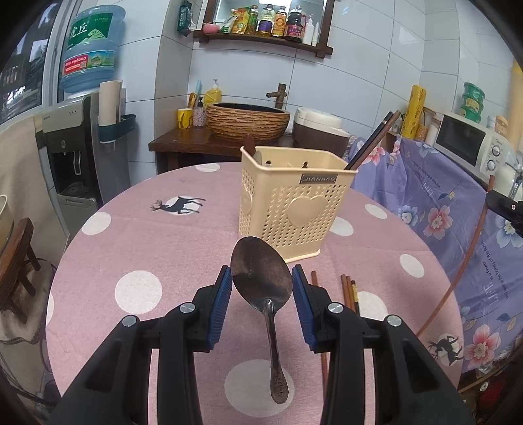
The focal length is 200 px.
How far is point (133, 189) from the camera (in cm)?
39.0
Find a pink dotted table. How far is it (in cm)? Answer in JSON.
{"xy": [137, 248], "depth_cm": 26.5}
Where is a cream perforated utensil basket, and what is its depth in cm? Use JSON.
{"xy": [294, 206], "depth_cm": 22.6}
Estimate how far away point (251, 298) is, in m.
0.11
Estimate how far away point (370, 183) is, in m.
0.73
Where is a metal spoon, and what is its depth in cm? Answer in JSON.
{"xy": [261, 278], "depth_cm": 11.6}
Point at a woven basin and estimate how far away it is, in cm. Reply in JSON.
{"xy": [248, 121], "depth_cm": 68.7}
